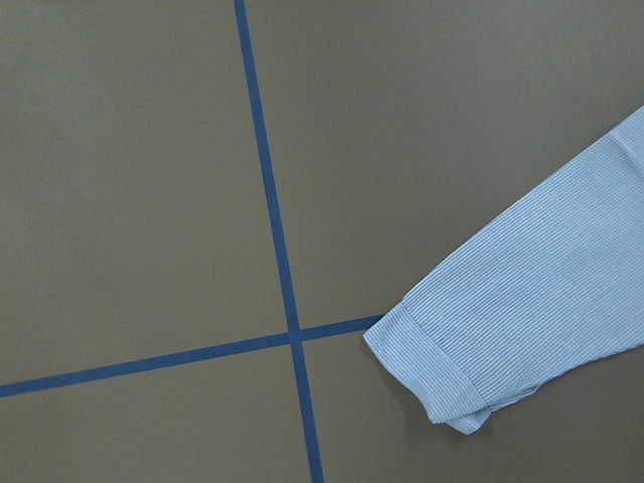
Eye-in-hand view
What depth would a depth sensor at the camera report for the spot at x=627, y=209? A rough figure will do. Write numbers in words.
forty-one centimetres
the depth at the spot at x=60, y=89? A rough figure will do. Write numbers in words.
forty-five centimetres
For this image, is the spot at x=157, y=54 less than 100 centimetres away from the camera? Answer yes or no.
yes
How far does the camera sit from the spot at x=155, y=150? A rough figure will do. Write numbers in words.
forty-three centimetres
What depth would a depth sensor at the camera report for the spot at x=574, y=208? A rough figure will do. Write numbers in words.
forty-one centimetres
